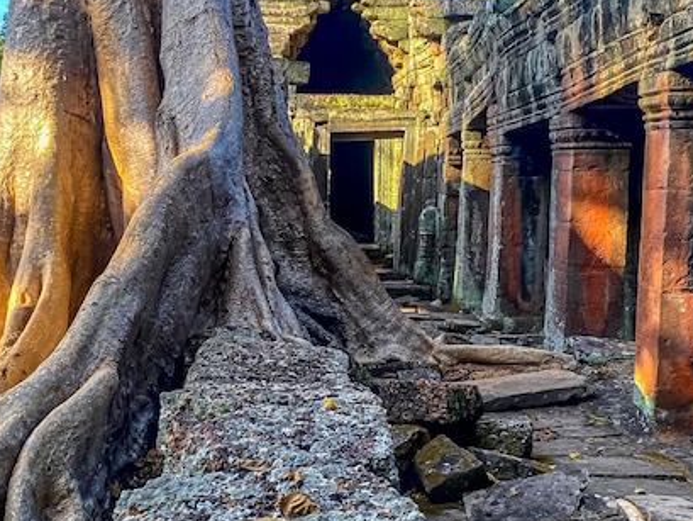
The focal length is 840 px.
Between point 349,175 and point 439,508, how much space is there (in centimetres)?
1879

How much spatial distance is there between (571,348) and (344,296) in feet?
8.60

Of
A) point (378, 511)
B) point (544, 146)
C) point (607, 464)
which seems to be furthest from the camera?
point (544, 146)

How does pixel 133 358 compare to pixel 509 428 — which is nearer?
pixel 133 358

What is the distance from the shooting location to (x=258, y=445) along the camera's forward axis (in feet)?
6.95

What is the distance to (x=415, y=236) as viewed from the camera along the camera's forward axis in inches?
563

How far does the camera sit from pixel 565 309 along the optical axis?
745 cm

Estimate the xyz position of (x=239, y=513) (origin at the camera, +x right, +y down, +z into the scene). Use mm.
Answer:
(-223, 528, 1717)

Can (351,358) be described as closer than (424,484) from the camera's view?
No

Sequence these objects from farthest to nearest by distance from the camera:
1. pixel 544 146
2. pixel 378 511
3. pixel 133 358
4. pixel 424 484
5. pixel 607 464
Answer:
pixel 544 146 → pixel 607 464 → pixel 424 484 → pixel 133 358 → pixel 378 511

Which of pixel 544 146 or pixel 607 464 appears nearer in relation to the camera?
pixel 607 464

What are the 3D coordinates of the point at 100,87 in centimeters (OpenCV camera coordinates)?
(-155, -109, 526)

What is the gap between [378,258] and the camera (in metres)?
16.3

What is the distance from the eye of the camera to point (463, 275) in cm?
1133

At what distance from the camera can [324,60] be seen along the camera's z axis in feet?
67.3

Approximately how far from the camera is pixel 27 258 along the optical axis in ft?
14.8

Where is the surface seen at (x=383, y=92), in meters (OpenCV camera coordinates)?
(0.84, -3.84, 19.53)

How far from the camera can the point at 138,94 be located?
16.9 feet

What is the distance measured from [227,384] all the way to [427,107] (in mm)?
11848

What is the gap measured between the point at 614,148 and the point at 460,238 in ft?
14.5

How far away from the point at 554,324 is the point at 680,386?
229 cm

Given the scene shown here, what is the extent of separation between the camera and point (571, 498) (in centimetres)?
392

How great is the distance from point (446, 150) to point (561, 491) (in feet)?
30.4
